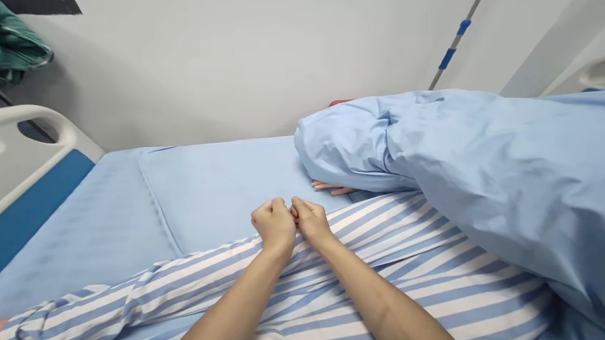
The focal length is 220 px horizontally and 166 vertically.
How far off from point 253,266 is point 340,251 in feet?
0.41

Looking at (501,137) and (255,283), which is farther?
(501,137)

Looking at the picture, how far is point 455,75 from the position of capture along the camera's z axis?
117.7 cm

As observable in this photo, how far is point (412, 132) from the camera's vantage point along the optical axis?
39.7 cm

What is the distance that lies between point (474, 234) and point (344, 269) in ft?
0.70

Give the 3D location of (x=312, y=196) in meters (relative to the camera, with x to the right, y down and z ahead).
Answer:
(0.026, 0.102, 0.636)

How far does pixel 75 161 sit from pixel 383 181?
0.87 m

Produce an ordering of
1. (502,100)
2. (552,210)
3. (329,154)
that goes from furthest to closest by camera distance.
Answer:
(329,154) > (502,100) > (552,210)

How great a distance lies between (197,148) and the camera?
0.83 metres

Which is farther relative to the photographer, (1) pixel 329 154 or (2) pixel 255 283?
(1) pixel 329 154

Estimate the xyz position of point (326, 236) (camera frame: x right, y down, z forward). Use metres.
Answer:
(0.036, 0.134, 0.335)

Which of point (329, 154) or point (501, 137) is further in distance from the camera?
point (329, 154)

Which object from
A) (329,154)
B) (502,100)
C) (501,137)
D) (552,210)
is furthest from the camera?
(329,154)

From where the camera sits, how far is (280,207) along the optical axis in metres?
0.34

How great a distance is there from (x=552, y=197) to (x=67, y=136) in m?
1.07

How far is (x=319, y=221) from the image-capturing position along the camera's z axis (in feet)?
1.14

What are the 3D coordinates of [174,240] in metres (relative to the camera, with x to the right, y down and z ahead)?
(-0.283, 0.207, 0.479)

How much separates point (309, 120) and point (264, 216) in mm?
370

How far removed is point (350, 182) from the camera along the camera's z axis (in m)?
0.54

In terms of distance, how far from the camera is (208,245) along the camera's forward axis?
470 mm

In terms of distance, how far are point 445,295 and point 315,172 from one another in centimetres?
40.7

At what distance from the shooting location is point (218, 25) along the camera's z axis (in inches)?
53.72

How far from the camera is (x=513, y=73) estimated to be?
1012mm
